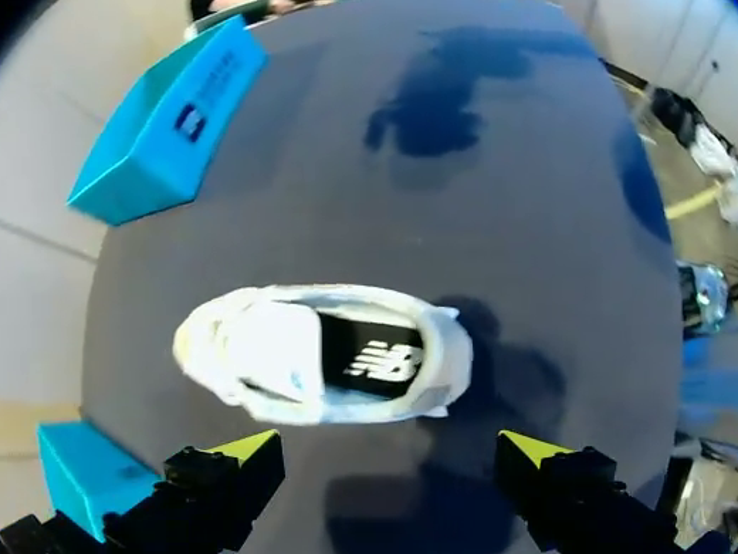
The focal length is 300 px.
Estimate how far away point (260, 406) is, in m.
0.176
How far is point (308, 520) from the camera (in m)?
0.257
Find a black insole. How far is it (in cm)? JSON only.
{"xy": [369, 357], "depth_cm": 22.9}
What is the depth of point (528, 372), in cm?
24.7
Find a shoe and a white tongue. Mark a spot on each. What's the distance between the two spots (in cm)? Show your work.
Shoe: at (300, 354), depth ~ 17.8 cm
White tongue: at (274, 337), depth ~ 18.3 cm
Gap in the image plane ~ 2.2 cm
Depth gap = 18.3 - 17.8 = 0.5 cm
Straight-line distance = sqrt(gap in the image plane**2 + depth gap**2) = sqrt(2.2**2 + 0.5**2) = 2.3 cm
